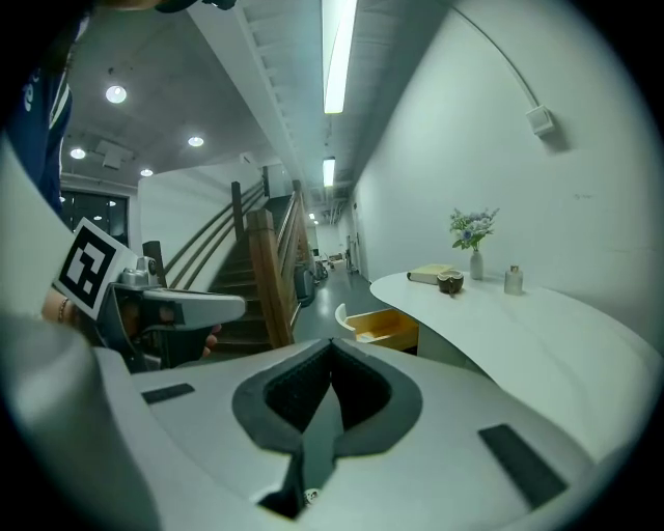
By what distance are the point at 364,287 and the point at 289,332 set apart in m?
1.999

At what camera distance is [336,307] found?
226.8cm

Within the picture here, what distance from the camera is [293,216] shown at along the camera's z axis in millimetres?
2271

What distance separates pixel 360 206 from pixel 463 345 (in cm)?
313.3

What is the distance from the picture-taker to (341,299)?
256.5 centimetres

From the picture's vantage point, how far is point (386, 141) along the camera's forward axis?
1.398m

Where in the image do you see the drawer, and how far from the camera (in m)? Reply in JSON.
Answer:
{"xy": [383, 326], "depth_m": 0.739}

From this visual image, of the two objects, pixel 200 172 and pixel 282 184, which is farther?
pixel 282 184

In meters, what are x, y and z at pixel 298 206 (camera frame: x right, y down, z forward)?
(-0.611, -1.064, 2.799)

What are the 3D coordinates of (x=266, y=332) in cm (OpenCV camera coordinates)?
(-68.3, 71.9, 151.0)

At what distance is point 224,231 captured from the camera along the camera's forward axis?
2.492m

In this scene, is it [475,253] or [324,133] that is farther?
[324,133]

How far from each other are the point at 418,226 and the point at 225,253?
2919 mm

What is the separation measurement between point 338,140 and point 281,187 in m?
3.058

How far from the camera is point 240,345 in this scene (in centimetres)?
133.0

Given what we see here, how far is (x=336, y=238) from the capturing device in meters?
5.090

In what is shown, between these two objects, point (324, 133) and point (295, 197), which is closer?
point (324, 133)

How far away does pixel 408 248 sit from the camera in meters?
1.405
